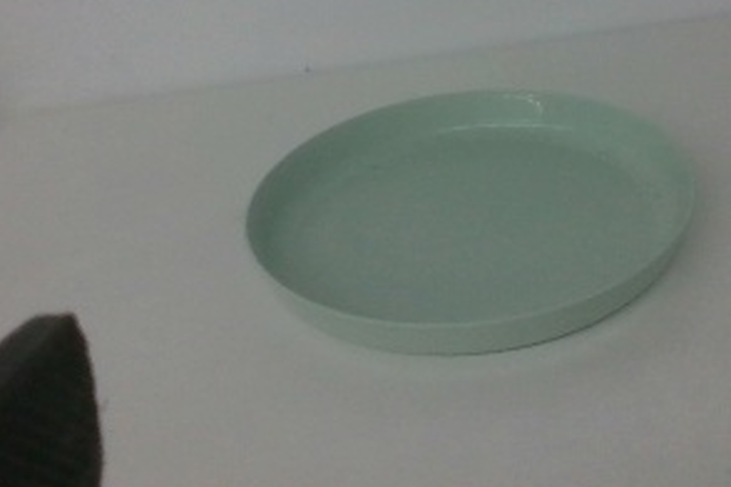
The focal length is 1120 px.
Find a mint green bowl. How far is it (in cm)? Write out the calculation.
Location: (466, 224)
Edge pixels: (247, 222), (685, 222)
Span in pixels = 685 − 247 = 438 px
Real span ≈ 17.6 cm
Depth = focal length × real span / span in pixels = 1120 × 17.6 / 438 = 45.0 cm
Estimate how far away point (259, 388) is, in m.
0.39
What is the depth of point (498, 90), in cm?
54.0
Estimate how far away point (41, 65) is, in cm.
62.7
